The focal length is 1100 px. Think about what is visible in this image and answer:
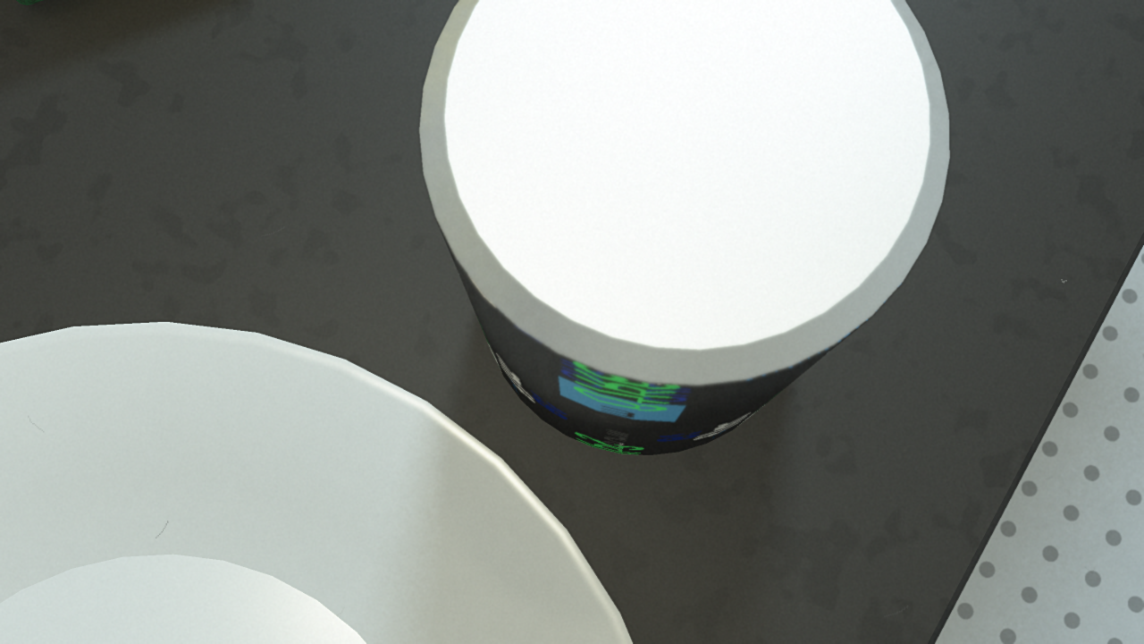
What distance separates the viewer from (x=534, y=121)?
5.91 inches

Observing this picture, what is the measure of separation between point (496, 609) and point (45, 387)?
0.107 metres

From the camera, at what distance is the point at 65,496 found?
240 mm

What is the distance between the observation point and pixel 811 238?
0.146 meters

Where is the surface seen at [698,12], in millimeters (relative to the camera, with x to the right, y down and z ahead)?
(18, -43, 153)

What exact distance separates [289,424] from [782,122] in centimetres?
13.2

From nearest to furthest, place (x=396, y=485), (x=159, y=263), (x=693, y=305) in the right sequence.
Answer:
(x=693, y=305), (x=396, y=485), (x=159, y=263)

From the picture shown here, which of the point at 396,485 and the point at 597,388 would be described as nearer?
the point at 597,388

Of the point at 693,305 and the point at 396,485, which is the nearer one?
the point at 693,305

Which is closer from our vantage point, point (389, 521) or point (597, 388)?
point (597, 388)

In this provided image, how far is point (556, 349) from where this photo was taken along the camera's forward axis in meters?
0.147

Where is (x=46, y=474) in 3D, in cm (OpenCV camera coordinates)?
(-11.4, 3.3, 23.8)

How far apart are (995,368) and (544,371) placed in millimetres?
131

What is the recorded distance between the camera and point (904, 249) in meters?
0.148

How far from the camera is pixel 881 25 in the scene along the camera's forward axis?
0.153m

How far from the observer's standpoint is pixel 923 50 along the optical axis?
154 millimetres

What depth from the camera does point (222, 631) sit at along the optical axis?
0.239 metres

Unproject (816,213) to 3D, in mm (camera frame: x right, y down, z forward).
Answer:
(33, -14, 147)

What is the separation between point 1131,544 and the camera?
1.133 m

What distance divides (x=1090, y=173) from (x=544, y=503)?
151 mm

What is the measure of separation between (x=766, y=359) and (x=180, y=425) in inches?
5.67

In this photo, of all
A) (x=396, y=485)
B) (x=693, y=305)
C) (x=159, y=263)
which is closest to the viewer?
(x=693, y=305)

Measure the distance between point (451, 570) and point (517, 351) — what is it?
7.7 cm
